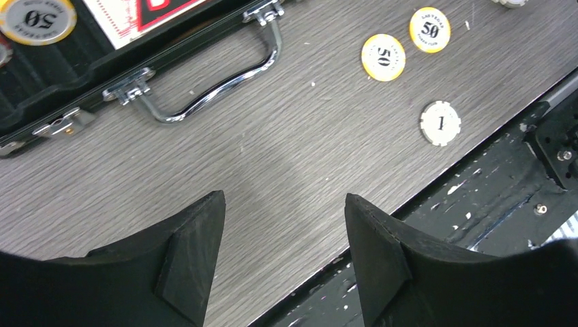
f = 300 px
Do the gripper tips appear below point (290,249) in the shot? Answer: No.
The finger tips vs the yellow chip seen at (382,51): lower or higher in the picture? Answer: Lower.
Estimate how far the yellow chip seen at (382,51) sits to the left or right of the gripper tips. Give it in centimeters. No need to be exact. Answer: 8 centimeters right.
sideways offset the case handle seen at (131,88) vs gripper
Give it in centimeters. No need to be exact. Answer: 10 centimeters left.
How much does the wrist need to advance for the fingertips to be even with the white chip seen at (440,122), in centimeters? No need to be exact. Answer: Roughly 11 centimeters.
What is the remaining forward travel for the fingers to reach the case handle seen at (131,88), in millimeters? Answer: Roughly 73 millimeters.
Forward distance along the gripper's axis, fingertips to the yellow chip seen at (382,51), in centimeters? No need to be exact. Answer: Roughly 15 centimeters.
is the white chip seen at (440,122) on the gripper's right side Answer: Yes.
